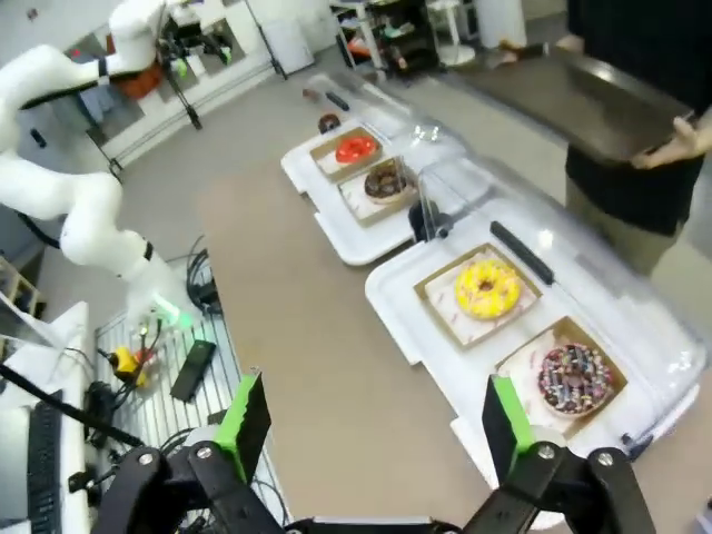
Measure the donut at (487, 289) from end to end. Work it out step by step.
Actual size ≈ 9.4 cm
Edges: (458, 304), (516, 275)
Size in pixels = √((516 − 458)² + (304 − 275)²) = 65 px
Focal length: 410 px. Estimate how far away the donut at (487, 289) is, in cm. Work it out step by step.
Distance = focal length × actual size / size in pixels = 410 × 9.4 / 65 = 59.3 cm
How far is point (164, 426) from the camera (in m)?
0.791
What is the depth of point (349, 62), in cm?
339.9
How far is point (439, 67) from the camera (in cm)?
295.7
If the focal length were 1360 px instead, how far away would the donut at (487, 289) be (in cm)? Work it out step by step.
Distance = focal length × actual size / size in pixels = 1360 × 9.4 / 65 = 196.7 cm
